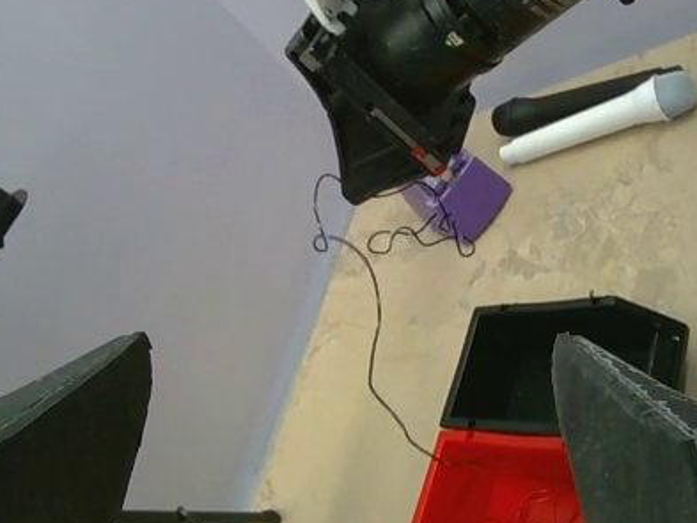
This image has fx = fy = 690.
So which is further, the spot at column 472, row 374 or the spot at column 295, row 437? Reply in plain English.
Ranking the spot at column 472, row 374 and the spot at column 295, row 437 by depth, the farther comes out as the spot at column 295, row 437.
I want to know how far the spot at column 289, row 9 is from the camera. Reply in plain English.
From the lens, the spot at column 289, row 9 is about 96 centimetres away.
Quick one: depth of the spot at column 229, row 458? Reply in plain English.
The distance between the lens and the spot at column 229, row 458 is 86 centimetres.
